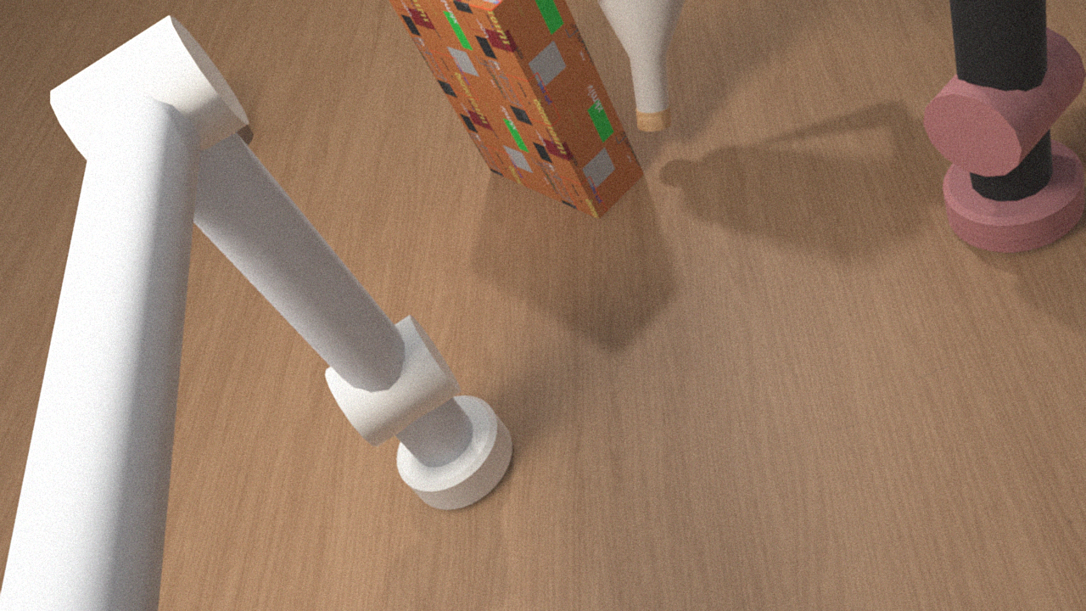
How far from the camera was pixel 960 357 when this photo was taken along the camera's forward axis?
64.4 centimetres

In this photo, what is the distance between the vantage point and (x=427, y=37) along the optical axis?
0.860m

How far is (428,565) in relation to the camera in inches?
27.95

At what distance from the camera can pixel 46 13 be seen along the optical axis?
200.8 cm

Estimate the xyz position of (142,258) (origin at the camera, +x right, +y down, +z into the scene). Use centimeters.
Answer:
(-16.7, -2.0, 40.7)

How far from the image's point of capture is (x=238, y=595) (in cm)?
76.6

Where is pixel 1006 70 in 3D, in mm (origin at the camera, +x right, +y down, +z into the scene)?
(279, -141, 588)

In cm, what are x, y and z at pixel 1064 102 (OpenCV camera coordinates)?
(32.9, -12.8, 61.7)

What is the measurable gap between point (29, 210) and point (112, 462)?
4.016 feet

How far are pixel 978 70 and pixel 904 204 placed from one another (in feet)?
0.545

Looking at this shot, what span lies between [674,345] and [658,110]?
22.4 centimetres

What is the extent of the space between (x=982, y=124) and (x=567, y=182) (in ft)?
1.193

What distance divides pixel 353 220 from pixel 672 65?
14.58 inches

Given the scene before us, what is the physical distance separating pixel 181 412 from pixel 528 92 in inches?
18.24

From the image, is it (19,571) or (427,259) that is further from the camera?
(427,259)

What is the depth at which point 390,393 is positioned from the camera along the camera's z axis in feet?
2.146

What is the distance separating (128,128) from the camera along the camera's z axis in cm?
45.5

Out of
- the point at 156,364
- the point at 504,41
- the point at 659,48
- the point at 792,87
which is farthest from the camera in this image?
the point at 792,87

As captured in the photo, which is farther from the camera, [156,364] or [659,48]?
[659,48]

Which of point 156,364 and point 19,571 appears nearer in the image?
point 19,571

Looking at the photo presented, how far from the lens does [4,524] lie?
3.109ft

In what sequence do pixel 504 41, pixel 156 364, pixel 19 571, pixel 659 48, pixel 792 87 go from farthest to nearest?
pixel 792 87 → pixel 659 48 → pixel 504 41 → pixel 156 364 → pixel 19 571

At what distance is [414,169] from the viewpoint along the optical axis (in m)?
1.061
